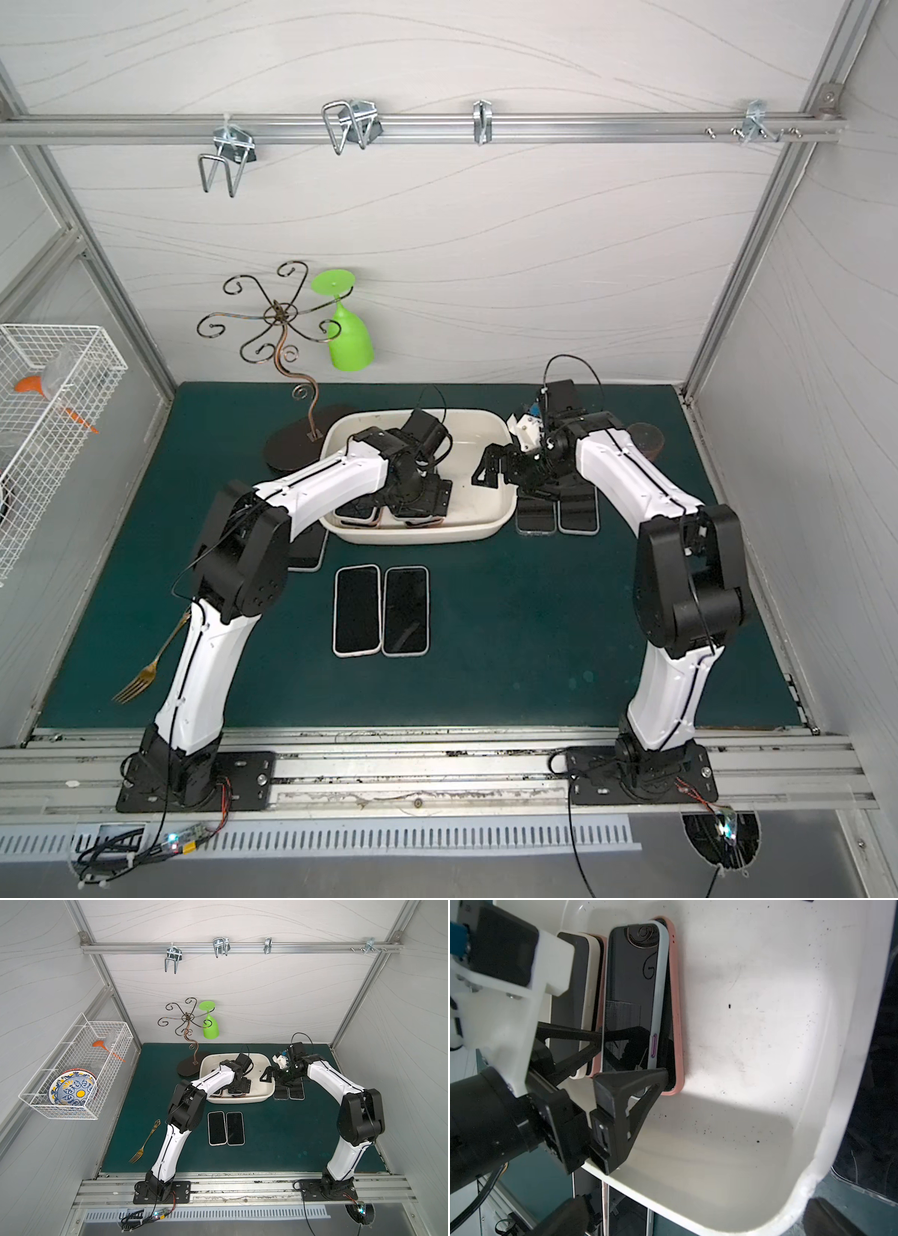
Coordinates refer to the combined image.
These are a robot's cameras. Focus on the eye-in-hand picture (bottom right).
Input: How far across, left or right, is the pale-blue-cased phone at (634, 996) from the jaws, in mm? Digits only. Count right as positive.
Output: -52
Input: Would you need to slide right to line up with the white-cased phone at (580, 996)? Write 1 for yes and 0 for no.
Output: 0
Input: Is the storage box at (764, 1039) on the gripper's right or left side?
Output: right
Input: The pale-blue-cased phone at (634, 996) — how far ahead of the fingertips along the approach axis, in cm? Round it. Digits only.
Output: 16
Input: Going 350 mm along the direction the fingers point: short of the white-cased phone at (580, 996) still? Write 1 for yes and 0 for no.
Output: 0
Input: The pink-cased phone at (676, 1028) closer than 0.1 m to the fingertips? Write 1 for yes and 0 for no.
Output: 0
